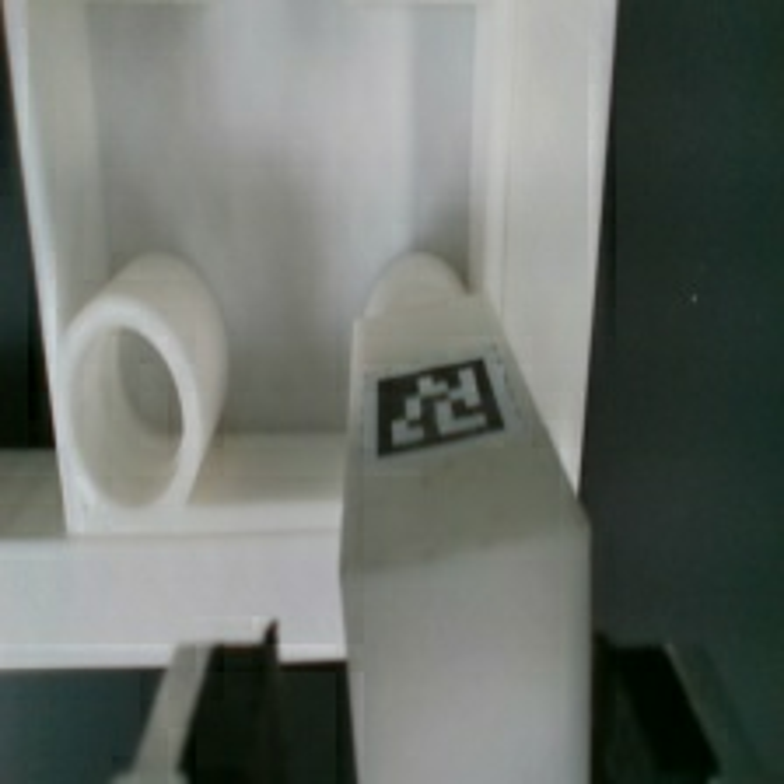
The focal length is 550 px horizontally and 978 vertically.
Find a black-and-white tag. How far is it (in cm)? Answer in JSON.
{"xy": [442, 407], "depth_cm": 9.4}
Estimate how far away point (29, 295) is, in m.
0.147
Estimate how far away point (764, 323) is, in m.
0.160
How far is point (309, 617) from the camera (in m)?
0.138
